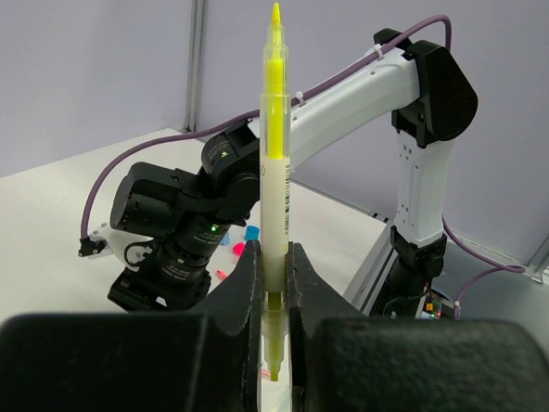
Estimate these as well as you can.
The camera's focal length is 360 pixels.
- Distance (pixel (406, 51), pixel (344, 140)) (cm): 57.8
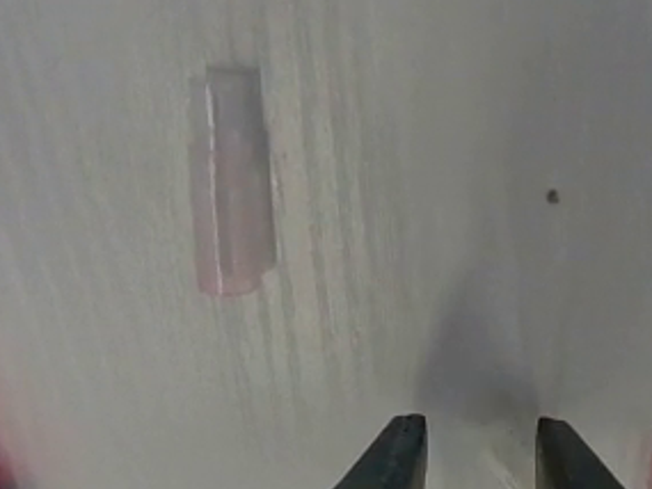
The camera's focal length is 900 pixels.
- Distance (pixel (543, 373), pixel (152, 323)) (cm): 6.7
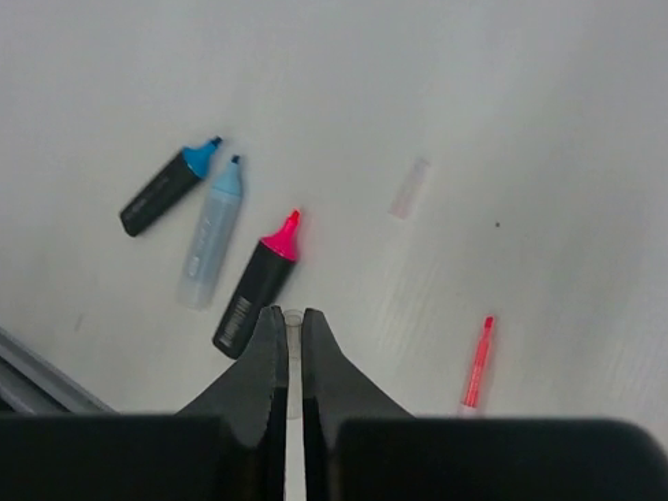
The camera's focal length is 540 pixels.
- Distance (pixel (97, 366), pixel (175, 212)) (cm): 13.2
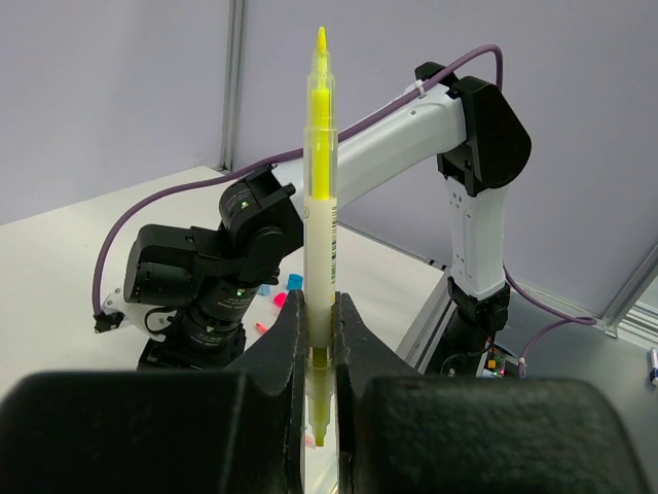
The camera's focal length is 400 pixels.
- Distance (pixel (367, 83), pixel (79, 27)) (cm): 55.4
